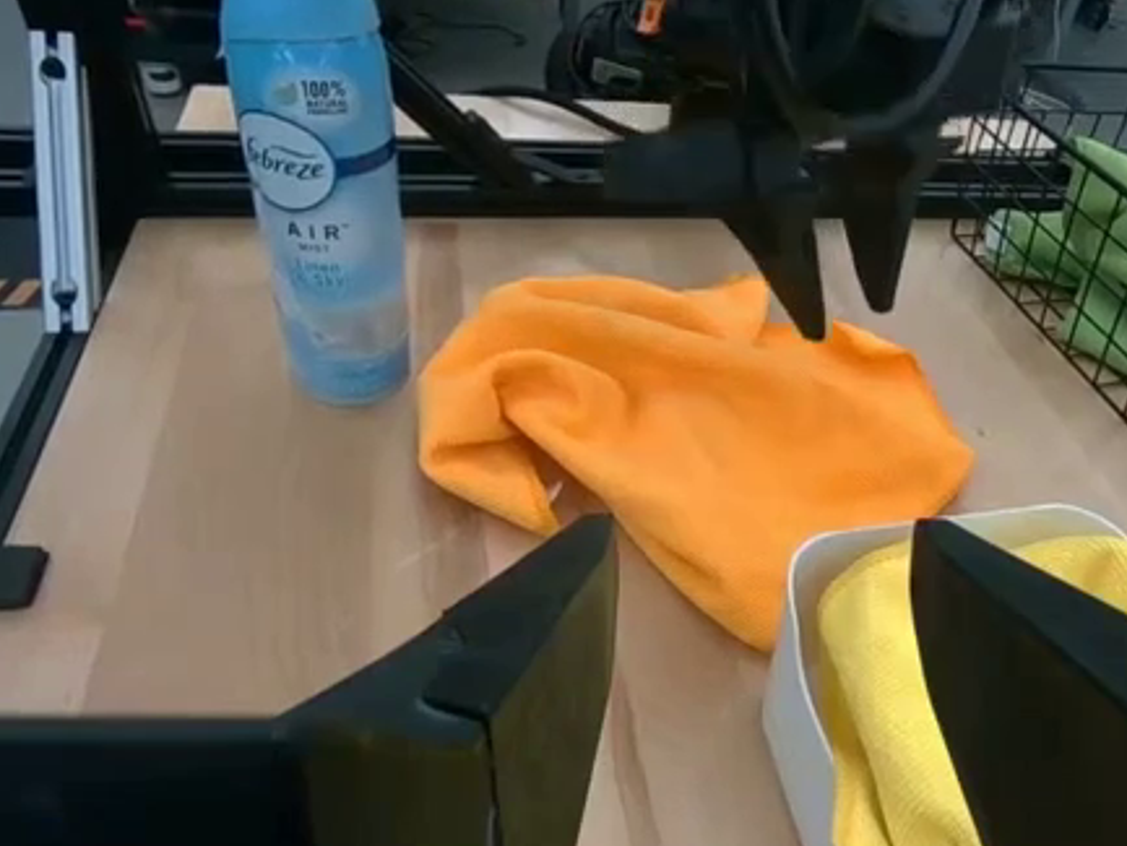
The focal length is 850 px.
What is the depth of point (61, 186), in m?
0.42
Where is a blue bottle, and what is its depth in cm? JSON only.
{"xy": [303, 19], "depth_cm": 29.3}
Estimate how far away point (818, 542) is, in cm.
28.3
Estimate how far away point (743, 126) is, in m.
0.29
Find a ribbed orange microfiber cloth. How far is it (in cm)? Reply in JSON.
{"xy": [753, 438], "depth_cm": 40.7}
